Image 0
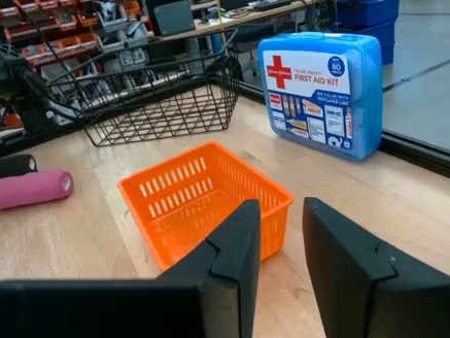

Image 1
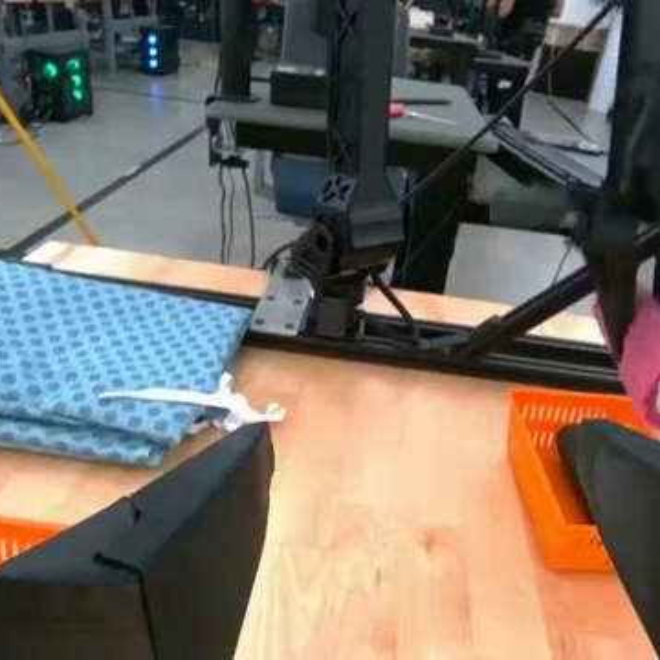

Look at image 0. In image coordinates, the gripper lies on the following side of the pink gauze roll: right.
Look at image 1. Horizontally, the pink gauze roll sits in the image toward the right.
